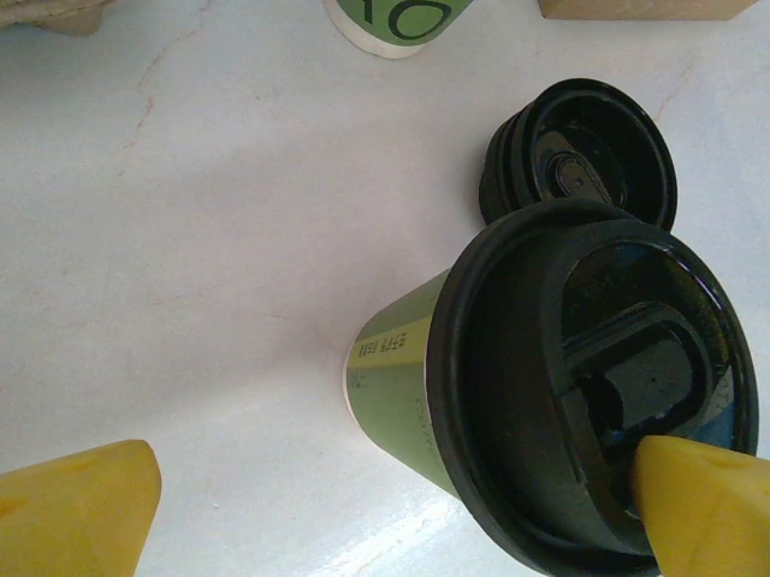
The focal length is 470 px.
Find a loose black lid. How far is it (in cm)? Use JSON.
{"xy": [578, 150], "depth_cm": 23.5}
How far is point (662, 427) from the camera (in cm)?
9.7
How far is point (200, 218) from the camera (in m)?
0.187
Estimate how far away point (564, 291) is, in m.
0.097
